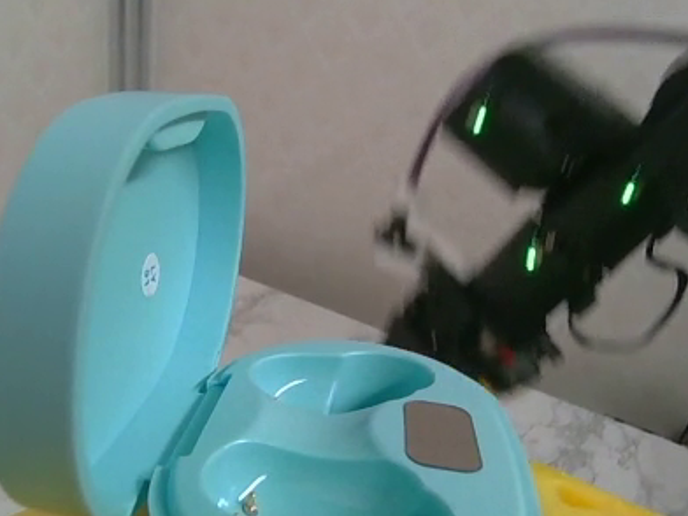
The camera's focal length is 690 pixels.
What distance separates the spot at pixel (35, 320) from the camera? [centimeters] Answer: roughly 5cm
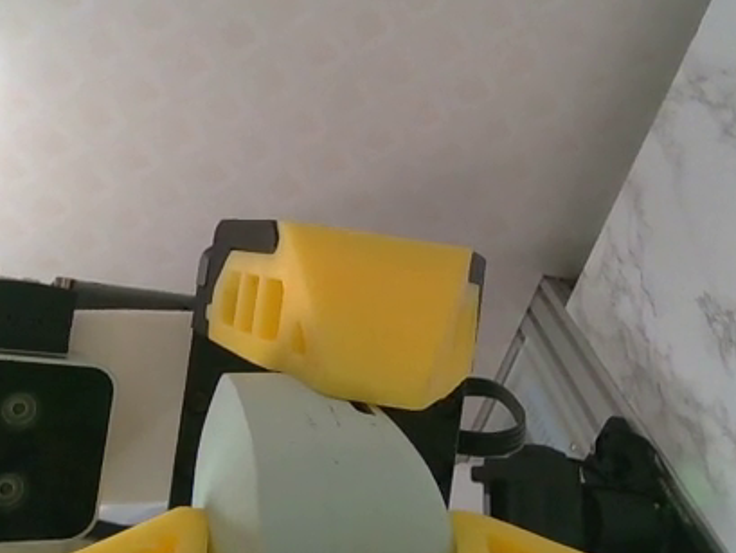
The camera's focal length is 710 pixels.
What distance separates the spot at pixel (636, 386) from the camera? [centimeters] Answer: roughly 61cm
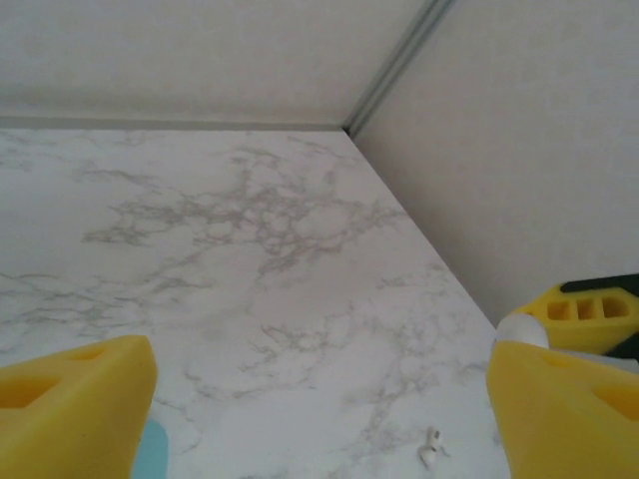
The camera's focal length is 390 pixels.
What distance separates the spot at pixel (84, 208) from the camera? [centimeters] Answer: roughly 43cm
